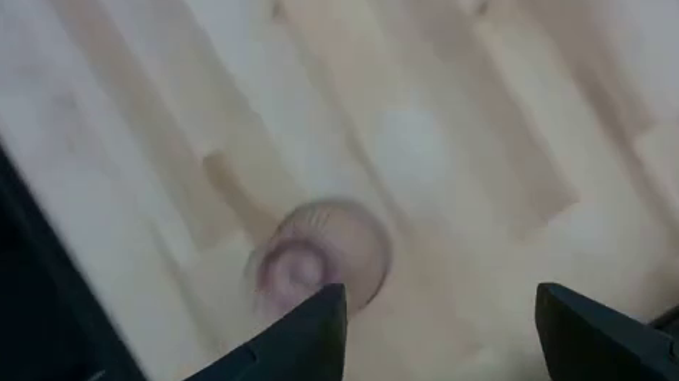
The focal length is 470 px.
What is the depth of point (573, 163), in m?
0.267
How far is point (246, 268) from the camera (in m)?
0.276
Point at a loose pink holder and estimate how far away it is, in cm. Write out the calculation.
Position in the image: (320, 258)
Edges: (247, 268), (390, 250)
Size in pixels = √((390 − 247)² + (268 − 250)²) = 144 px
True size ≈ 8.5 cm
Depth = focal length × true size ÷ size in pixels = 470 × 8.5 ÷ 144 = 27.7 cm
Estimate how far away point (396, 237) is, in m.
0.272
